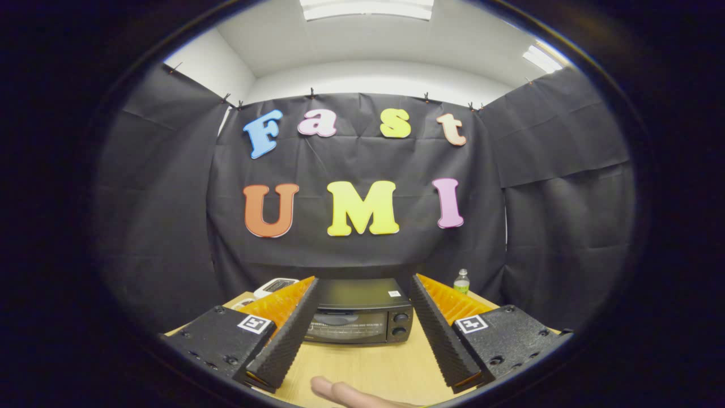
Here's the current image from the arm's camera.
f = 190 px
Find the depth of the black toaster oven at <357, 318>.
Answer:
~36.8 cm.
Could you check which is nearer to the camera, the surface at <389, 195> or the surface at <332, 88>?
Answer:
The surface at <389, 195>.
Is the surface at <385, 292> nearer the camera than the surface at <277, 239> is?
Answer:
Yes.
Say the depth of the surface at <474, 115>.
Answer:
~108.6 cm.
